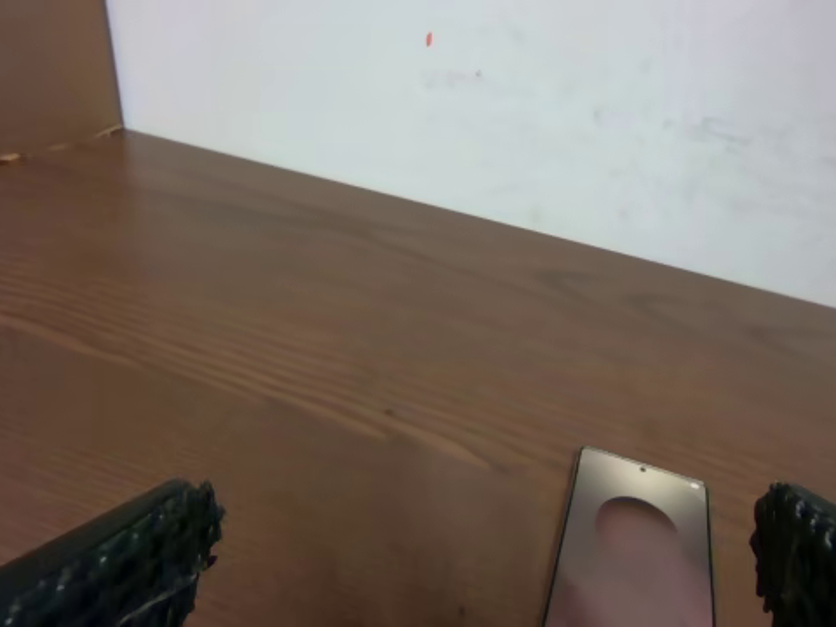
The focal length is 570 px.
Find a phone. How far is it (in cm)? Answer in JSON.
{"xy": [631, 572], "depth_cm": 27.9}
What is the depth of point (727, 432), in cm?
38.5
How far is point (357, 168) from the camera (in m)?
0.615
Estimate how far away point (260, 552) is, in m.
0.252
